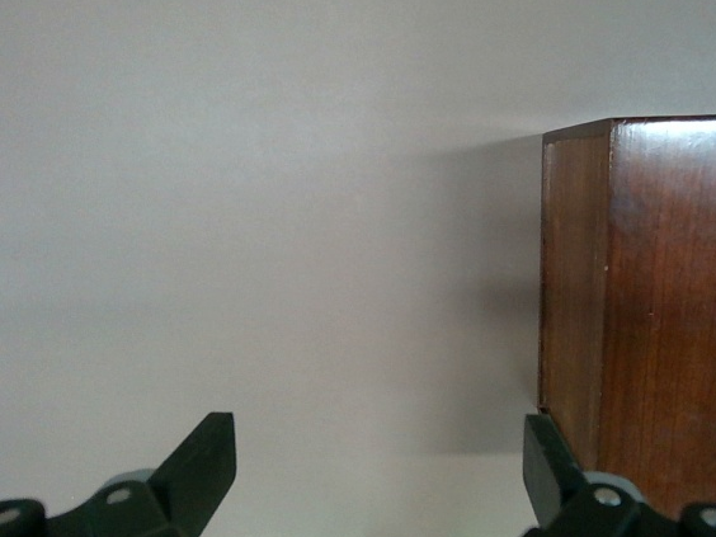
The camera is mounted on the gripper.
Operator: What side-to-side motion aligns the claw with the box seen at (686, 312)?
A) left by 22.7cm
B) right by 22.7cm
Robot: B) right by 22.7cm
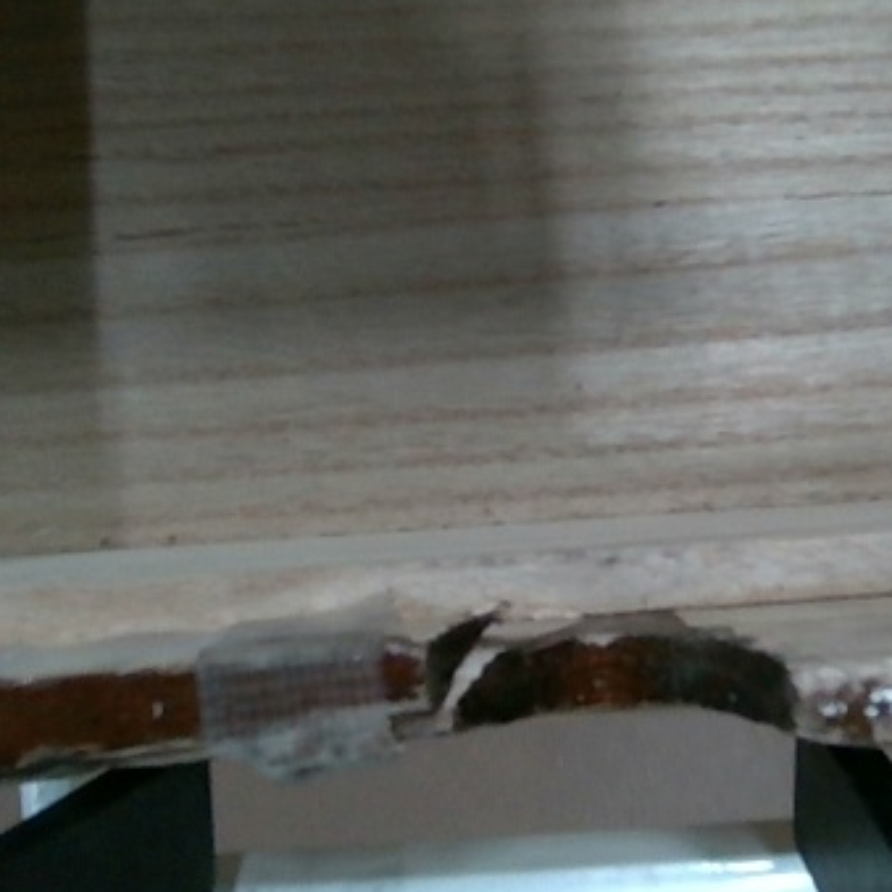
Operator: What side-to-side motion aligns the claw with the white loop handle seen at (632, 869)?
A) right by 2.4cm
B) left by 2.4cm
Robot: A) right by 2.4cm
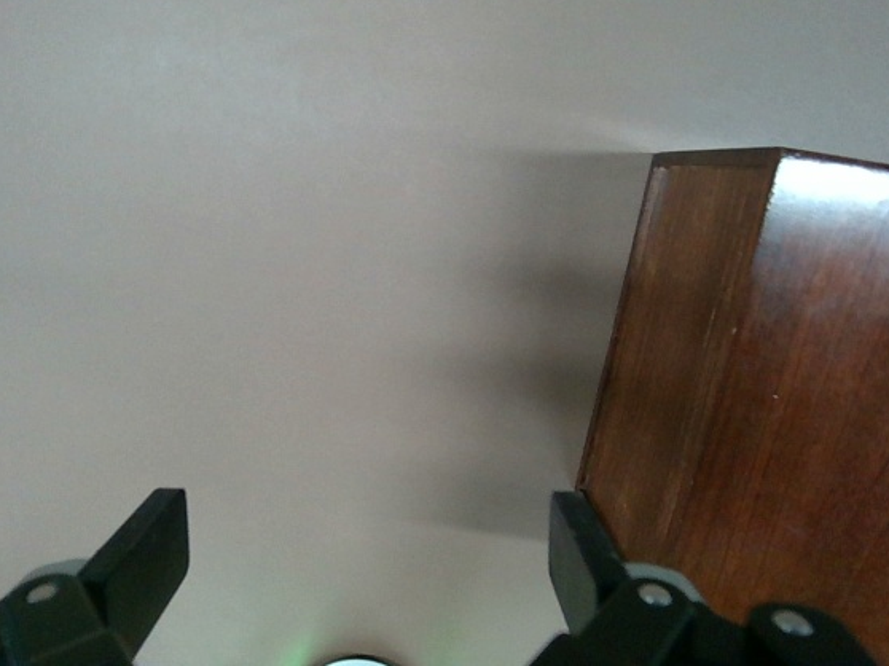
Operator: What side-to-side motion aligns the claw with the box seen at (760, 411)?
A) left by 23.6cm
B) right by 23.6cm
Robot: B) right by 23.6cm
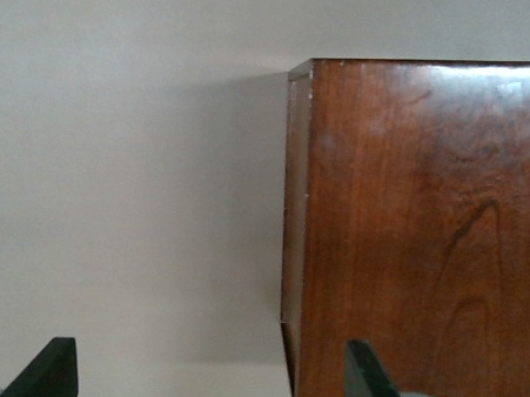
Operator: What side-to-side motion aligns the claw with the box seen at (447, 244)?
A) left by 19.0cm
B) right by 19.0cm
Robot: B) right by 19.0cm
